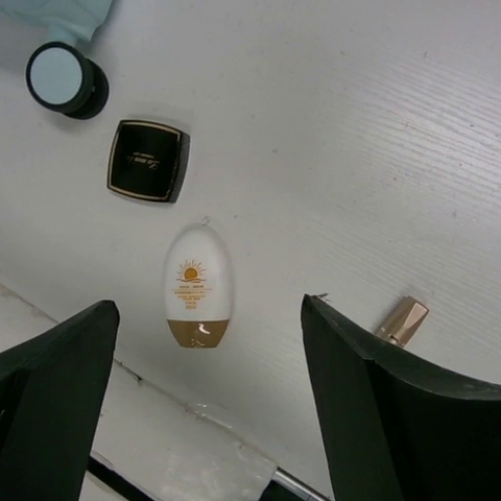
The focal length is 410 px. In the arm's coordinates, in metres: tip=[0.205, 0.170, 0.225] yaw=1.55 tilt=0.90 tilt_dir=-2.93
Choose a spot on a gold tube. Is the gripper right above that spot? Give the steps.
Gold tube: pixel (402, 319)
Where the gripper would land: (287, 274)
Error right in the picture ~ 0.088 m
Error up in the picture ~ -0.032 m
Picture right, in the arm's axes = (cos(yaw), sin(yaw)) = (cos(1.55), sin(1.55)) = (0.021, 1.000)
Picture up, in the arm's axes = (-sin(yaw), cos(yaw)) = (-1.000, 0.021)
Move = error right * picture right + error up * picture up = 0.088 * (0.021, 1.000) + (-0.032) * (-1.000, 0.021) = (0.034, 0.087) m
New position = tip + move = (0.205, 0.170) + (0.034, 0.087) = (0.239, 0.257) m
Distance to move = sqrt(0.034**2 + 0.087**2) = 0.093 m
Lined up (within 0.02 m)? 0.093 >= 0.02, so no
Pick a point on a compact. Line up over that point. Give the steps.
Compact: pixel (148, 160)
Where the gripper would land: (287, 274)
Error right in the picture ~ -0.113 m
Error up in the picture ~ 0.099 m
Picture right, in the arm's axes = (cos(yaw), sin(yaw)) = (cos(1.55), sin(1.55)) = (0.021, 1.000)
Picture up, in the arm's axes = (-sin(yaw), cos(yaw)) = (-1.000, 0.021)
Move = error right * picture right + error up * picture up = -0.113 * (0.021, 1.000) + 0.099 * (-1.000, 0.021) = (-0.101, -0.111) m
New position = tip + move = (0.205, 0.170) + (-0.101, -0.111) = (0.104, 0.059) m
Distance to move = sqrt((-0.101)**2 + (-0.111)**2) = 0.150 m
Already lined up (within 0.02 m)? 0.150 >= 0.02, so no
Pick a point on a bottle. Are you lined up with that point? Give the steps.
Bottle: pixel (198, 287)
Where the gripper would land: (287, 274)
Error right in the picture ~ -0.070 m
Error up in the picture ~ -0.009 m
Picture right, in the arm's axes = (cos(yaw), sin(yaw)) = (cos(1.55), sin(1.55)) = (0.021, 1.000)
Picture up, in the arm's axes = (-sin(yaw), cos(yaw)) = (-1.000, 0.021)
Move = error right * picture right + error up * picture up = -0.070 * (0.021, 1.000) + (-0.009) * (-1.000, 0.021) = (0.008, -0.070) m
New position = tip + move = (0.205, 0.170) + (0.008, -0.070) = (0.213, 0.100) m
Distance to move = sqrt(0.008**2 + (-0.070)**2) = 0.070 m
Lined up (within 0.02 m)? 0.070 >= 0.02, so no
